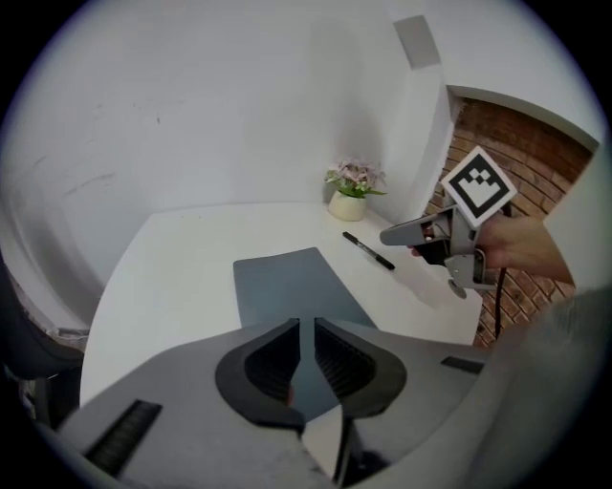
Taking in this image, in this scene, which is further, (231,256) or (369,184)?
(369,184)

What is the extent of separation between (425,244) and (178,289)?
1.267 feet

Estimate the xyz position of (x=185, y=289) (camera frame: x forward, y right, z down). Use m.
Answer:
(0.170, -0.180, 0.069)

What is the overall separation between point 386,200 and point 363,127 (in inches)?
13.95

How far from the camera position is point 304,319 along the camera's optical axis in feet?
0.560

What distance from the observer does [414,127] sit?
1.430ft

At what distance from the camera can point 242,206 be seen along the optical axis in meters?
0.425

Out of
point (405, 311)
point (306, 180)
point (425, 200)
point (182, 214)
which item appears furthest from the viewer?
point (425, 200)

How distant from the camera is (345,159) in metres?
0.409

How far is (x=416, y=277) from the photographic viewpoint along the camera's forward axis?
11.08 inches

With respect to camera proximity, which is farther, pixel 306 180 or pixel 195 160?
pixel 306 180

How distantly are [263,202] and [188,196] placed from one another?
0.240 meters

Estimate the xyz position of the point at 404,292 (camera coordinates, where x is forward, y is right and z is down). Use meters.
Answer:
(0.238, 0.186, 0.095)

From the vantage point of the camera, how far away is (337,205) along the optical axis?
455mm

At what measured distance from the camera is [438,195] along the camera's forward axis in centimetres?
56.7

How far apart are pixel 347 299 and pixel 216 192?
1.493 ft

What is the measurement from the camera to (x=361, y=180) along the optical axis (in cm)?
39.7

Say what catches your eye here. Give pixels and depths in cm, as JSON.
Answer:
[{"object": "notebook", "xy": [293, 286], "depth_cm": 20.9}, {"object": "pen", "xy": [368, 251], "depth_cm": 32.5}]
